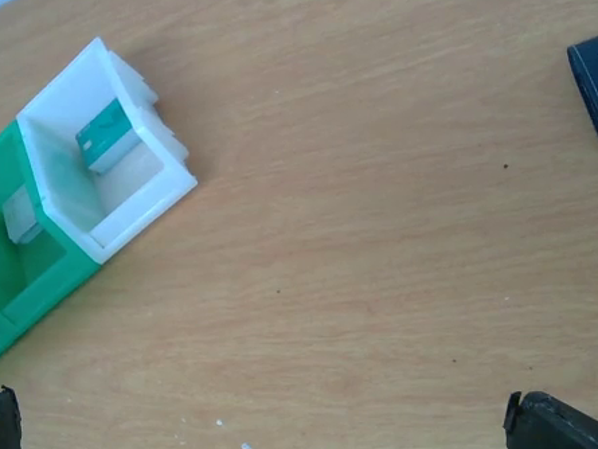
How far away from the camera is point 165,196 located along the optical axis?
0.451 metres

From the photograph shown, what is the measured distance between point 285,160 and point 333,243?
0.090 meters

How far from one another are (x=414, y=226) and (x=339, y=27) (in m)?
0.202

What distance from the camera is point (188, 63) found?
1.780 ft

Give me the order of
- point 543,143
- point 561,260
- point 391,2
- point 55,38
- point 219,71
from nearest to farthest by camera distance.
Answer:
point 561,260, point 543,143, point 391,2, point 219,71, point 55,38

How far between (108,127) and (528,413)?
0.517 metres

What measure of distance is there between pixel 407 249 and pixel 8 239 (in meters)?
0.428

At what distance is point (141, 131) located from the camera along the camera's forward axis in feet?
1.399

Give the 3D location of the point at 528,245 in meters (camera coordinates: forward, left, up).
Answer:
(0.347, -0.146, -0.013)

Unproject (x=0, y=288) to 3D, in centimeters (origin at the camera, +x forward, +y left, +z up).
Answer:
(49.6, 29.3, -6.3)

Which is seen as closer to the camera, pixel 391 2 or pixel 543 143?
pixel 543 143

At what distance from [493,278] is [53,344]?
40.3cm

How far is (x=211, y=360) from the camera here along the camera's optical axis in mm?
417

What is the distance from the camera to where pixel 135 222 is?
45.6 centimetres

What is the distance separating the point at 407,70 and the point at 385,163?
0.081m

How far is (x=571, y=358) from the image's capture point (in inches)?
12.46

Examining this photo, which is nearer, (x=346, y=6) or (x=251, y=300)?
(x=251, y=300)

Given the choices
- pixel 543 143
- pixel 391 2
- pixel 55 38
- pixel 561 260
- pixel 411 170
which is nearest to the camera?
pixel 561 260

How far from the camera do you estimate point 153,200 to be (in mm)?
450

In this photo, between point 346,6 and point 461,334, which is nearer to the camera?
point 461,334

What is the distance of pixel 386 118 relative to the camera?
1.384ft

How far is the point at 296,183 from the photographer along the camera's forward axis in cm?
43.8

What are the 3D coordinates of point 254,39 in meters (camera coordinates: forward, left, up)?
(0.513, 0.043, 0.179)
